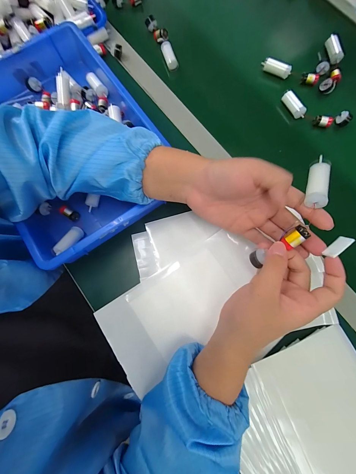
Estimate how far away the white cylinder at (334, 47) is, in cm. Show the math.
Edges: (330, 35), (339, 63)
True size: about 5.8 cm
Size in pixels = sqrt((339 - 330)^2 + (63 - 35)^2) = 29 px
Focal length: about 220 px
Distance from the camera = focal length * true size / size in pixels = 220 * 5.8 / 29 = 44.0 cm
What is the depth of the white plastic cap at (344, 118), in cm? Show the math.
Edges: (335, 125), (350, 113)
True size: about 3.5 cm
Size in pixels = sqrt((350 - 335)^2 + (125 - 113)^2) = 19 px
Distance from the camera = focal length * true size / size in pixels = 220 * 3.5 / 19 = 40.5 cm
